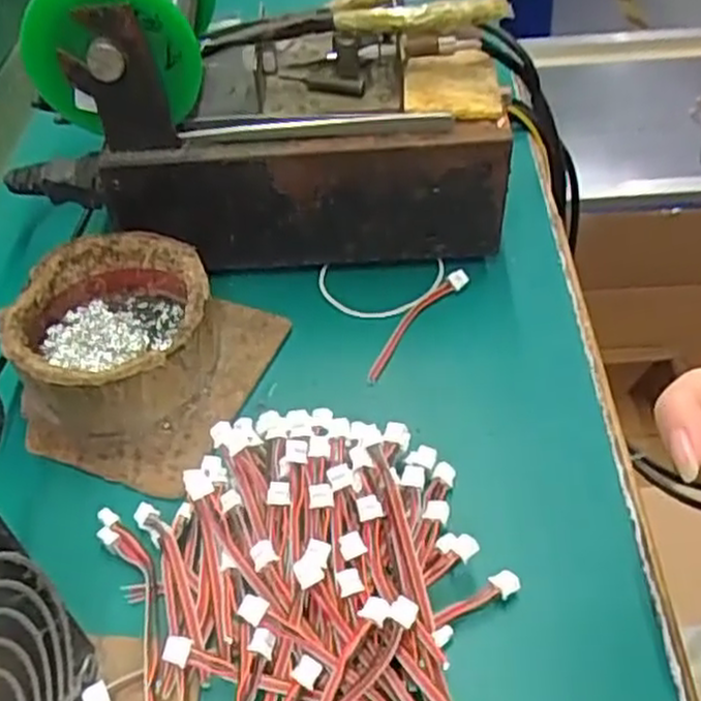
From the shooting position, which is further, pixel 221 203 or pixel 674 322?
pixel 674 322

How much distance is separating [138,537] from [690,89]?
1.220 metres

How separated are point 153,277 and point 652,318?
95.6 centimetres

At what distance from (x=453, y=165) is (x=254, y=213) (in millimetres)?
90

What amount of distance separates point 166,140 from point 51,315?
0.095 m

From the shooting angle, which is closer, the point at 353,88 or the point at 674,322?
the point at 353,88

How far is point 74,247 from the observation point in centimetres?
33.1

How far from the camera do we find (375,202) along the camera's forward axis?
1.137ft

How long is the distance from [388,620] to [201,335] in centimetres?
13.6

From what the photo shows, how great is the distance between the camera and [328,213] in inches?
13.73

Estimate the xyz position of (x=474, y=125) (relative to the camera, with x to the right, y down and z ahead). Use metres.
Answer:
(0.052, -0.095, 0.330)

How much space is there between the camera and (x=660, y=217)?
993 millimetres

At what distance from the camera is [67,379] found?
28.5 cm

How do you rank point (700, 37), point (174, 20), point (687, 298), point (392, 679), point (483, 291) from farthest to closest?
point (700, 37)
point (687, 298)
point (483, 291)
point (174, 20)
point (392, 679)

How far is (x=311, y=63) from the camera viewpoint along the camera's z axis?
35.6 cm

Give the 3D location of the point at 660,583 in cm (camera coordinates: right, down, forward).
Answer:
(10.5, 8.0, 26.9)

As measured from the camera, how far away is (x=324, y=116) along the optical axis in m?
0.333

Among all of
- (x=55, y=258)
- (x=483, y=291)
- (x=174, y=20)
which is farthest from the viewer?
(x=483, y=291)

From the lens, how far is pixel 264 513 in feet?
0.889

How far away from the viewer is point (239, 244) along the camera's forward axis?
1.186ft

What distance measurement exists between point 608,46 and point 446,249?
1113 mm

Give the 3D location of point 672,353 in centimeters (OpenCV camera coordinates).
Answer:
(47.2, 0.4, 115.9)
